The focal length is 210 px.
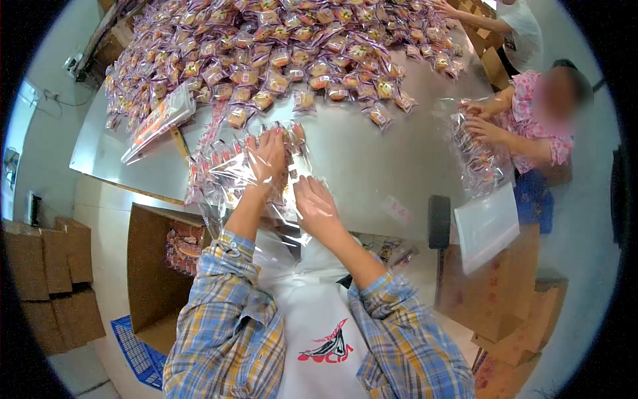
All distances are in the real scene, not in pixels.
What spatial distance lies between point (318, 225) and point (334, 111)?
0.382 meters

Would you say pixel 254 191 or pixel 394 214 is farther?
pixel 394 214

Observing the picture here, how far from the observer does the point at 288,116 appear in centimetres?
58.5

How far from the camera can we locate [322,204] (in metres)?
0.437

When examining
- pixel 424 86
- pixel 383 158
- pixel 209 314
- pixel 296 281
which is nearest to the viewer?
pixel 209 314

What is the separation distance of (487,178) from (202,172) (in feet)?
2.964

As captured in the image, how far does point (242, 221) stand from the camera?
0.382m

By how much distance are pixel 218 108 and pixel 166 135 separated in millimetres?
196

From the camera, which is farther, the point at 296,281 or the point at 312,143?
the point at 312,143

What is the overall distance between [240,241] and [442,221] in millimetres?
562

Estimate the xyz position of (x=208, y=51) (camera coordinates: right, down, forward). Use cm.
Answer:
(-34.0, -46.8, 46.5)

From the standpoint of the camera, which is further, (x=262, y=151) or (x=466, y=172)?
(x=466, y=172)

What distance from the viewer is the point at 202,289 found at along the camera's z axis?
0.280 m

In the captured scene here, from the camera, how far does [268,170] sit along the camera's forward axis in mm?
436

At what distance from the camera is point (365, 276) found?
368mm

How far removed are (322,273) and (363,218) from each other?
185 mm

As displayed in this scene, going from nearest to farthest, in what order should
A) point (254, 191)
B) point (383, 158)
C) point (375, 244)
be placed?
point (254, 191) < point (383, 158) < point (375, 244)

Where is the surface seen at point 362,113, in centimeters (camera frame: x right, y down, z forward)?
(15.1, -26.5, 59.5)

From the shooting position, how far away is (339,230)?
408 mm

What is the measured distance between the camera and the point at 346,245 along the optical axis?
0.392 meters

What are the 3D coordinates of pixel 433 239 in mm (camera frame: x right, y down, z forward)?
(359, 128, 535)

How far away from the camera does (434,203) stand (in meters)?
0.548

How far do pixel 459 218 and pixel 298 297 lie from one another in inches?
21.30
